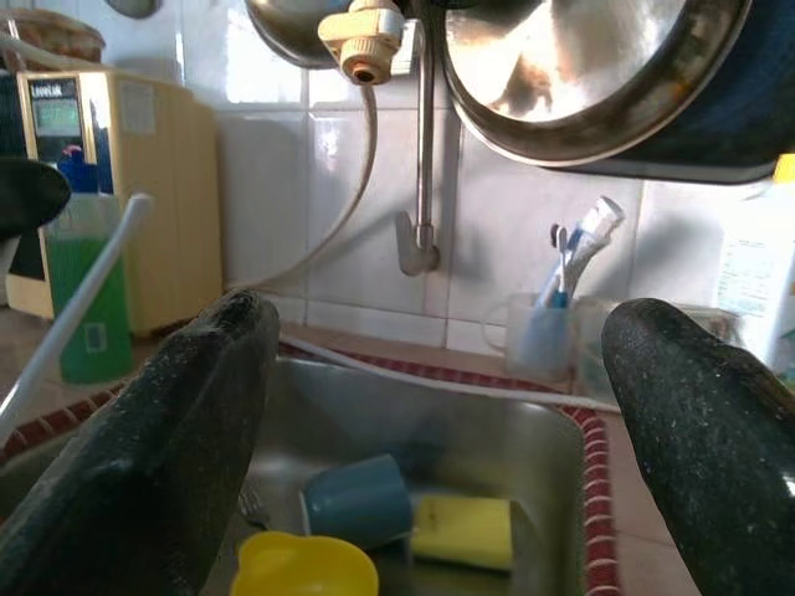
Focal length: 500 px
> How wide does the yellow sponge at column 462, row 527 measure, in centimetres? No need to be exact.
6 cm
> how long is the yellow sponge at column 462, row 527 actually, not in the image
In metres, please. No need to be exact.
0.09 m
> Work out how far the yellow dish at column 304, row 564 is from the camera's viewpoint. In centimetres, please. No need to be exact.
40 cm
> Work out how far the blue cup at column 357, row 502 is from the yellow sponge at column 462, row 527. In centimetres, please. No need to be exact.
10 cm
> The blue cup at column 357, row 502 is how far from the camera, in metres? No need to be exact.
0.45 m
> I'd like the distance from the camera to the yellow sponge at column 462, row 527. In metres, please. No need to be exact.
0.47 m
